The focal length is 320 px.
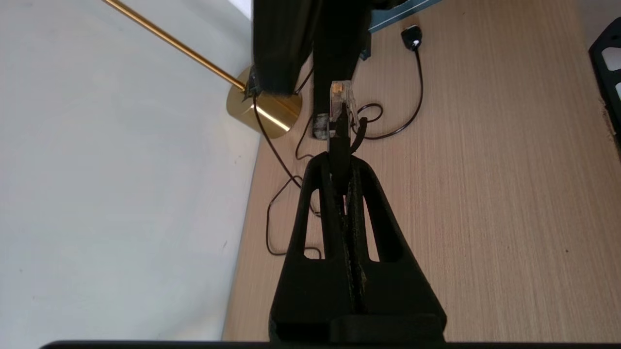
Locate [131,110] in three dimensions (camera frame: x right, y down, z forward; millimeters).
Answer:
(-284, -109, 508)

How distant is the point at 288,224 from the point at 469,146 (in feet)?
1.034

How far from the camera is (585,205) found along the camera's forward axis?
307 mm

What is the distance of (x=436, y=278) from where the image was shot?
371 millimetres

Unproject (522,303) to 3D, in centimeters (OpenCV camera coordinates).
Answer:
(21.6, 12.6, 31.2)

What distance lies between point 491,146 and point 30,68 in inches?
23.92

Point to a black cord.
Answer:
(411, 38)

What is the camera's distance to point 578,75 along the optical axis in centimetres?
35.3

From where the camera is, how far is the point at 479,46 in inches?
17.58

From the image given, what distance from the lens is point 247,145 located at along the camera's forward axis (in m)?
0.677

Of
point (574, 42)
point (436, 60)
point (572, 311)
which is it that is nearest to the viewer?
point (572, 311)

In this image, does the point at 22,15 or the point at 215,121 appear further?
the point at 215,121

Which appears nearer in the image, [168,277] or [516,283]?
[516,283]

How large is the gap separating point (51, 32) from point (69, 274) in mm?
340

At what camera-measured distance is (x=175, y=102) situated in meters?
0.569

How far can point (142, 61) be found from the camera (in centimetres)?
53.8

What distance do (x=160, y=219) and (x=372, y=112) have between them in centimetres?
39.0

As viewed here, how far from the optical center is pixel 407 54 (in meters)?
0.529
